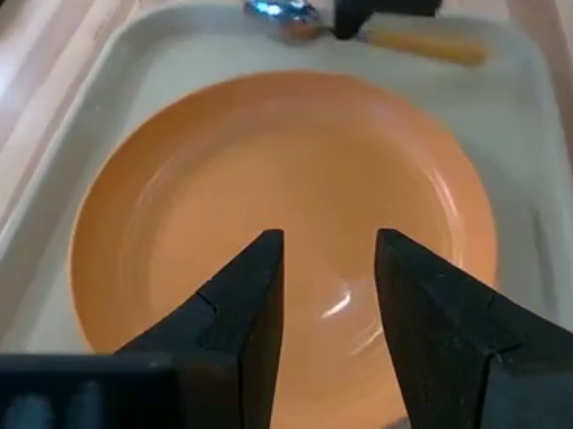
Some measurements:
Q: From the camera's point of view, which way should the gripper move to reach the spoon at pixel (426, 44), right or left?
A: Right.
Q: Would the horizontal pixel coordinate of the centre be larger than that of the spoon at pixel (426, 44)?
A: No.
